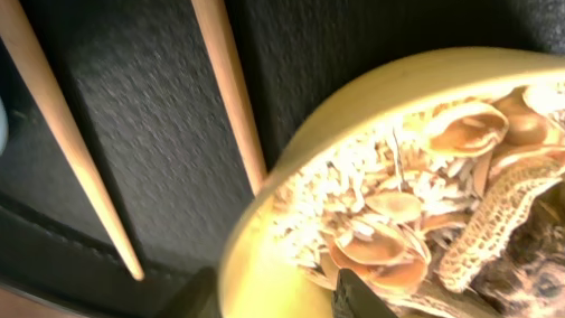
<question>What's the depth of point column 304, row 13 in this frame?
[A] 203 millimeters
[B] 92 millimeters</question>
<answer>B</answer>
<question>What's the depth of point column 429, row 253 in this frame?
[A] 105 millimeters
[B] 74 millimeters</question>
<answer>A</answer>
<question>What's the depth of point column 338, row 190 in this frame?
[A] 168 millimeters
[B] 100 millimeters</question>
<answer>B</answer>
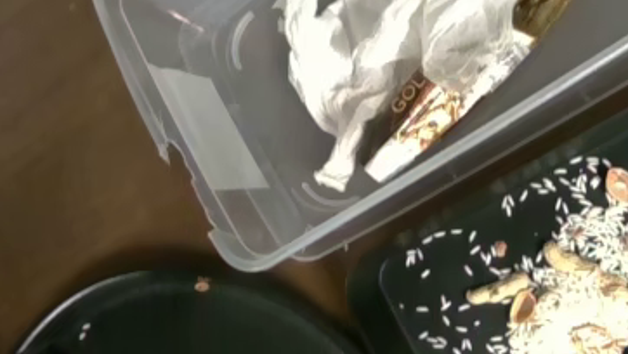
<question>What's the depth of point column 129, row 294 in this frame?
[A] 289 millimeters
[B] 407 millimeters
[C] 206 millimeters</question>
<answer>B</answer>
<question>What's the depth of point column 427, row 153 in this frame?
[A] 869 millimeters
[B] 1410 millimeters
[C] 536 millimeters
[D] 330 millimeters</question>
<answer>D</answer>
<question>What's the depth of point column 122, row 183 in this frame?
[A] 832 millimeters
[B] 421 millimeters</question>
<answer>B</answer>
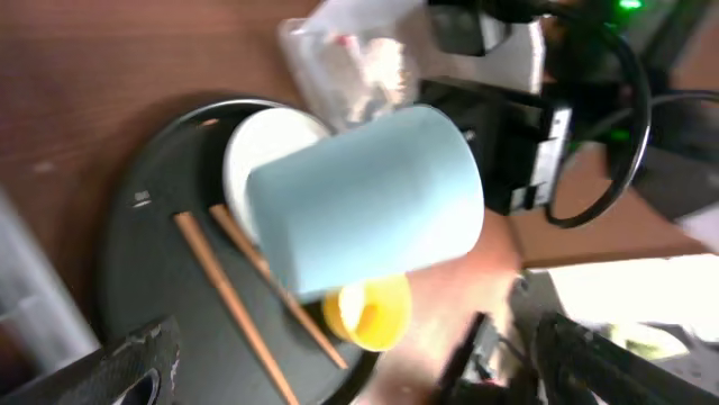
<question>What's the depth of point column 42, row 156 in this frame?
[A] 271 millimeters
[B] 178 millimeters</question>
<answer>A</answer>
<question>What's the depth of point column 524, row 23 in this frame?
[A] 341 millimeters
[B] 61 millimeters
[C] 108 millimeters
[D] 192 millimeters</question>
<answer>D</answer>
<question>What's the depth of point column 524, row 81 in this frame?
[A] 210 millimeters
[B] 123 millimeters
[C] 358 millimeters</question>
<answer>A</answer>
